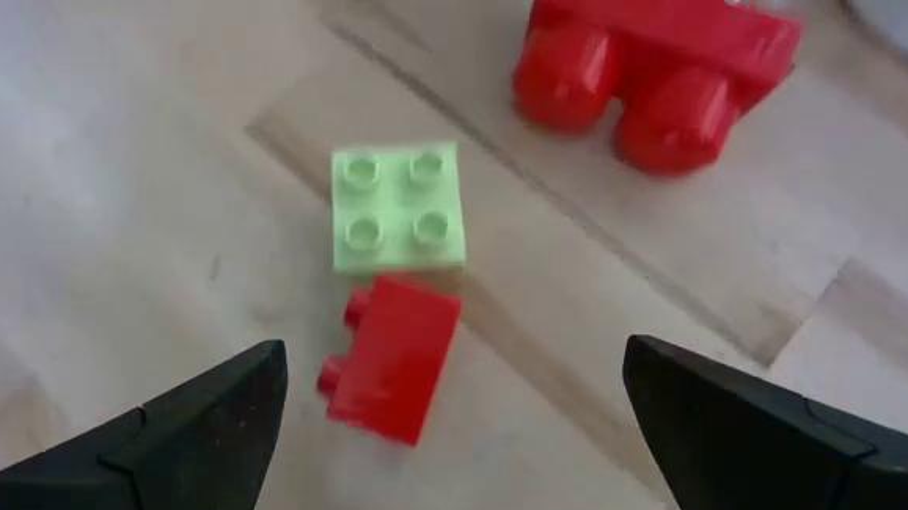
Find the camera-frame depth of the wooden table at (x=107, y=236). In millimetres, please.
Around 145 millimetres.
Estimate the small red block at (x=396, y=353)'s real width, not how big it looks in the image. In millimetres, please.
Approximately 19 millimetres.
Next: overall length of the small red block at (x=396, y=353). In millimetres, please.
I'd put the small red block at (x=396, y=353) at 31 millimetres.
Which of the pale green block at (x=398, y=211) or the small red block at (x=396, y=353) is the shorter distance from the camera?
The small red block.
